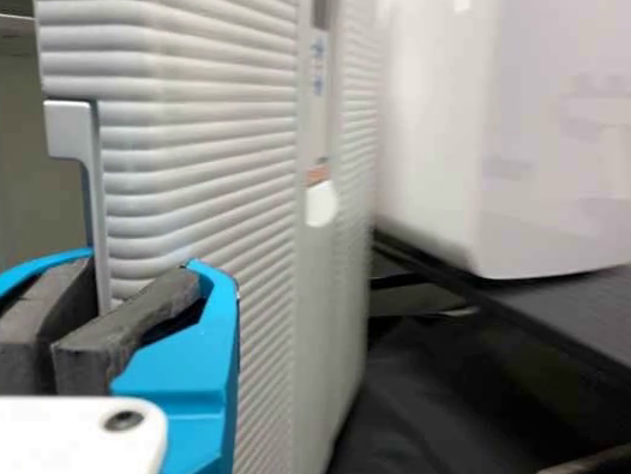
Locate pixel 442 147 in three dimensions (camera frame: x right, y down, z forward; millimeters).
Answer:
(99, -71, 431)

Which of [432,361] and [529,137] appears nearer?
[529,137]

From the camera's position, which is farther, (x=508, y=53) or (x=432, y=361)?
(x=432, y=361)

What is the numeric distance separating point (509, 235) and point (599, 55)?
14.3 centimetres

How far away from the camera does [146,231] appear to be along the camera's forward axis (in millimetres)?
135

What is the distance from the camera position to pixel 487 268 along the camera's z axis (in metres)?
0.413

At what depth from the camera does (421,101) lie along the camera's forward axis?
445 millimetres

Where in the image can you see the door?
(206,133)

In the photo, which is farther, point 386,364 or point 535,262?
point 386,364

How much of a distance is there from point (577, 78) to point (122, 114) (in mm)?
366

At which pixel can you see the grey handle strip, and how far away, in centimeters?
[84,139], 12.9 centimeters

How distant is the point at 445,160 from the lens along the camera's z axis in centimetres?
43.0

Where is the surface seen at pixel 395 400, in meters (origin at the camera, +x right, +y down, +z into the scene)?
(0.074, 0.152, 0.515)

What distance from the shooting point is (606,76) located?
40.6 cm

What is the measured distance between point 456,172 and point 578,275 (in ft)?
0.457

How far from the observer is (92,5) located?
0.399 feet

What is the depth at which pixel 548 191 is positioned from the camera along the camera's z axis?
415mm

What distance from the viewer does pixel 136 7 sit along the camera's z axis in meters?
0.122

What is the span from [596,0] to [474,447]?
352 millimetres
